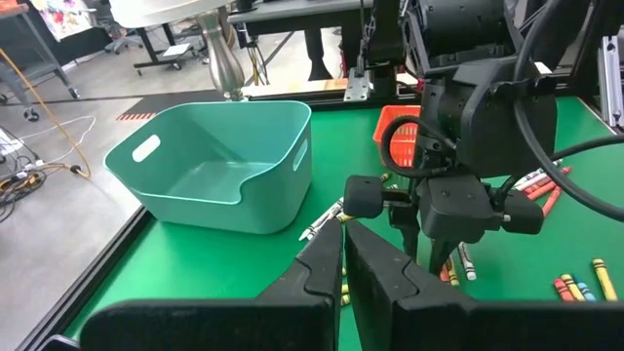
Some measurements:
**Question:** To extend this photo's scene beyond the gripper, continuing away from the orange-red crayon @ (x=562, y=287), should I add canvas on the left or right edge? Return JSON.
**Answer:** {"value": "left"}

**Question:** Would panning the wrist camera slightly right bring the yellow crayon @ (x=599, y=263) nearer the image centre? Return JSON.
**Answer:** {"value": "yes"}

